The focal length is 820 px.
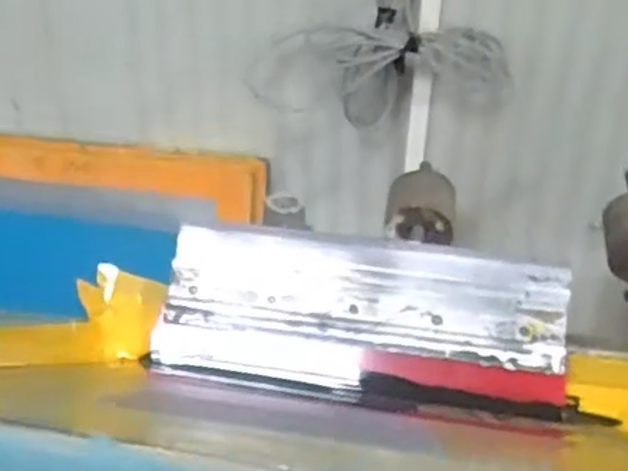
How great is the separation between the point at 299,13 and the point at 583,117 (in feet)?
1.278

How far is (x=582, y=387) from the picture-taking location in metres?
0.690

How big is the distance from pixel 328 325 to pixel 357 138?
0.505 meters

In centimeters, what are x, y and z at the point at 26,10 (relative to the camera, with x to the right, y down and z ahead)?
(-40.1, -31.4, 112.3)

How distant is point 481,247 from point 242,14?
466 millimetres

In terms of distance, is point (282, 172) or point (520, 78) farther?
point (282, 172)

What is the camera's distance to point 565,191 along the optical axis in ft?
3.757

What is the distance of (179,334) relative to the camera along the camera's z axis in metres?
0.704

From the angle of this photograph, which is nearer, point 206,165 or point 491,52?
point 491,52

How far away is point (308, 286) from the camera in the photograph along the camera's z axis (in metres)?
0.702

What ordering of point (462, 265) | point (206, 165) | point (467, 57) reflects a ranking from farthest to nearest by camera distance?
point (206, 165), point (467, 57), point (462, 265)

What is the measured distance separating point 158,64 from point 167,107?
6.2 cm

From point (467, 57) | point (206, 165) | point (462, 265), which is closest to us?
point (462, 265)

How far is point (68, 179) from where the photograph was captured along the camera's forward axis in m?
1.200

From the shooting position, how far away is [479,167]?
3.703 ft

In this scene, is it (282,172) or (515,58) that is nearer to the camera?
(515,58)

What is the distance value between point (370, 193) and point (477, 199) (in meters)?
0.157

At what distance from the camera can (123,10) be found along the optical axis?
1.094m

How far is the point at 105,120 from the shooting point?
1190mm

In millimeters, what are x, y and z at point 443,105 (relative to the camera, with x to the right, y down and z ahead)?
(167, -169, 1074)

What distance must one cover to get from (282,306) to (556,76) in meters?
0.543

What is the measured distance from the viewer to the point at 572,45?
3.357ft

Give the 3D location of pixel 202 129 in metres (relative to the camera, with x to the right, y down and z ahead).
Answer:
(-0.157, -0.150, 1.150)
